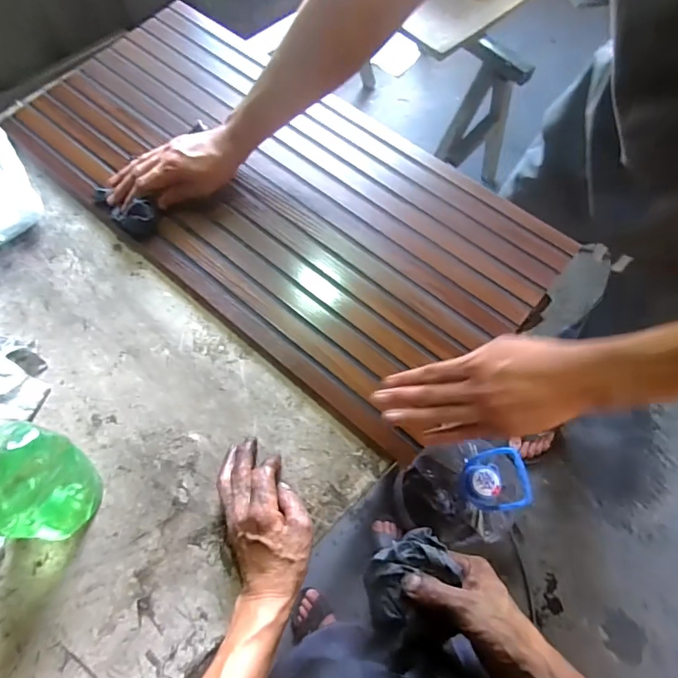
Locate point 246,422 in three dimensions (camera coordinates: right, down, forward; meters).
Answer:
(-0.106, 0.095, 0.524)

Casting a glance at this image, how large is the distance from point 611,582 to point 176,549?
1175 millimetres

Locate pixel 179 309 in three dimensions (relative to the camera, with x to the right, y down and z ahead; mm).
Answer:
(-201, -37, 577)

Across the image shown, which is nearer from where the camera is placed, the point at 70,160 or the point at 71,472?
the point at 71,472

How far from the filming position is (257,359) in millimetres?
555

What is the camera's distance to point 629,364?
393 millimetres

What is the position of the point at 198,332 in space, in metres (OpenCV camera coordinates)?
(-0.174, -0.008, 0.567)

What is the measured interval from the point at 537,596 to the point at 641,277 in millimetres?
854

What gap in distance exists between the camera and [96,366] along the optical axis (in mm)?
541

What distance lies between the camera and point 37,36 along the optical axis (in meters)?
1.163

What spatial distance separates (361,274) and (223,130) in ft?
0.813

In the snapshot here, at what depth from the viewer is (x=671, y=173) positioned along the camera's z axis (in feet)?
1.844

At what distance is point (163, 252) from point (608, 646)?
1.328 meters

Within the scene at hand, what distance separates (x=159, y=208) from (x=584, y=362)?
1.745 feet

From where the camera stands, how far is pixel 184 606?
1.480 ft

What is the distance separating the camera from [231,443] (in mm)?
515

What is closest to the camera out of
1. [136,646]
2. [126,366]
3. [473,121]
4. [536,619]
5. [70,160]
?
[136,646]

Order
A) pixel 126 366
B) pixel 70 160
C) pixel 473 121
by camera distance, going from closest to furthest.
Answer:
pixel 126 366
pixel 70 160
pixel 473 121

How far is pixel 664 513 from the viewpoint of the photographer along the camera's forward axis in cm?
125.7

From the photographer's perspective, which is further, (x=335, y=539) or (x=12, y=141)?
(x=335, y=539)

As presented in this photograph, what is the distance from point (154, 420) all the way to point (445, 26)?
1.144 m

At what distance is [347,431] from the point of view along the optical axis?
1.724 ft

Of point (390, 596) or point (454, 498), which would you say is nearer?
point (390, 596)
